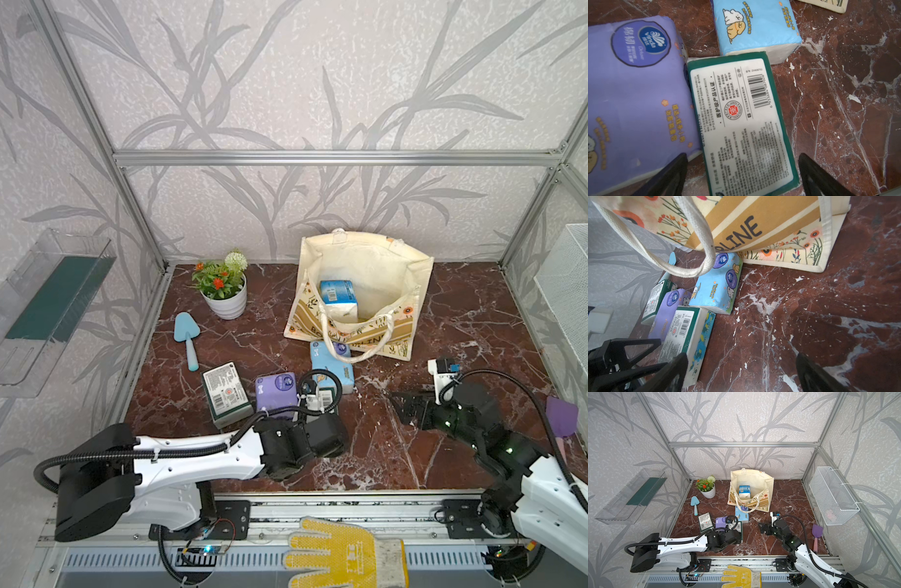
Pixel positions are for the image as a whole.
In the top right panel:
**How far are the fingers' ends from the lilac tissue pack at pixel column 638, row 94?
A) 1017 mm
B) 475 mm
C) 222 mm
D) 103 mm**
D

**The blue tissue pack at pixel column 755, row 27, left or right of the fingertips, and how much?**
13 mm to the right

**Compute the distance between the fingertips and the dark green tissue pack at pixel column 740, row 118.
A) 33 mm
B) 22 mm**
A

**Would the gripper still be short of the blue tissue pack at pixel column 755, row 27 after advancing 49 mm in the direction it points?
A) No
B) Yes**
B

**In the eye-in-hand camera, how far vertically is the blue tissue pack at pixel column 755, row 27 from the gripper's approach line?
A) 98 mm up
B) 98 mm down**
A

